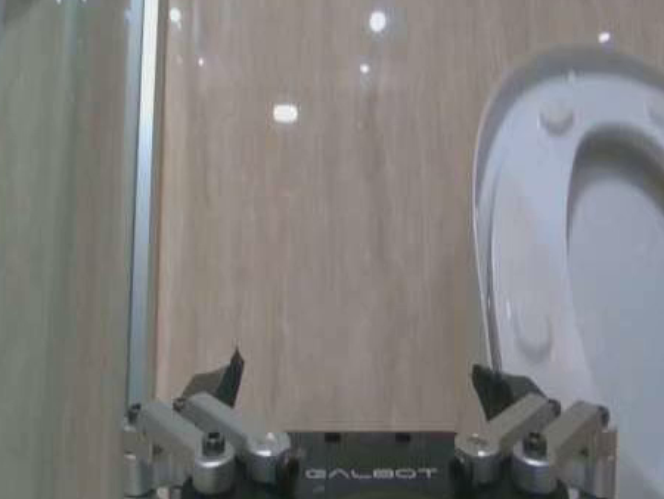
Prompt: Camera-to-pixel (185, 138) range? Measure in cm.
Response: about 75 centimeters

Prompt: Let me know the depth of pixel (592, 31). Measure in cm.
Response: about 82 centimeters

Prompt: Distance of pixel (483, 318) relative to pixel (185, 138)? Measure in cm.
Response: about 51 centimeters

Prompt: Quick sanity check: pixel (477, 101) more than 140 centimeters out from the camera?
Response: no

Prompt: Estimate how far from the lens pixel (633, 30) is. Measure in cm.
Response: about 82 centimeters

